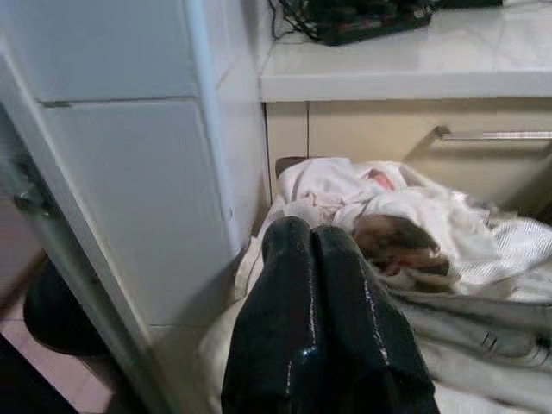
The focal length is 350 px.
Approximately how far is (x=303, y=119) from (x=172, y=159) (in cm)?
25.1

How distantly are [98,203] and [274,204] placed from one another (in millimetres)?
171

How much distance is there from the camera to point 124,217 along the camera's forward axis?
31.1 centimetres

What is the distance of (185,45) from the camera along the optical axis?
0.709 feet

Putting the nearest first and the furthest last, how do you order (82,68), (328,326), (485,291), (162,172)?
(328,326) < (82,68) < (162,172) < (485,291)

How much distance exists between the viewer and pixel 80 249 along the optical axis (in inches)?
12.86

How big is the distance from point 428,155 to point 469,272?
188 millimetres

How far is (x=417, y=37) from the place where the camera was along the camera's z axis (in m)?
0.502

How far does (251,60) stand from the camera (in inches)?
14.54

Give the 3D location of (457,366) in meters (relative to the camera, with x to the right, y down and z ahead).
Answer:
(0.136, 0.120, 0.266)

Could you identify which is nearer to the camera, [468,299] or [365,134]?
[468,299]

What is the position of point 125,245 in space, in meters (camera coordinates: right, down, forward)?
(-0.145, 0.036, 0.333)

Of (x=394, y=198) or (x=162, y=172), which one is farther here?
(x=394, y=198)

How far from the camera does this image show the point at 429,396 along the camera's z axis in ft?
0.187

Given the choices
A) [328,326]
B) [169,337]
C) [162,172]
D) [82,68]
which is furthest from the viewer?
[169,337]

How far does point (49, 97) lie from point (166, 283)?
0.672ft

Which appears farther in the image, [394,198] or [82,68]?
[394,198]

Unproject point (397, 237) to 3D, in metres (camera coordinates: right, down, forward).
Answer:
(0.122, 0.031, 0.362)

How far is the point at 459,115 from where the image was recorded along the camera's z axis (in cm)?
46.6

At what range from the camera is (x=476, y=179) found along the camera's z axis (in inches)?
20.59

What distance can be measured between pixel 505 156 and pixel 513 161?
16mm

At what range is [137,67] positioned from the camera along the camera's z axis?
8.85 inches

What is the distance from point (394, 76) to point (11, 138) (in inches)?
15.59
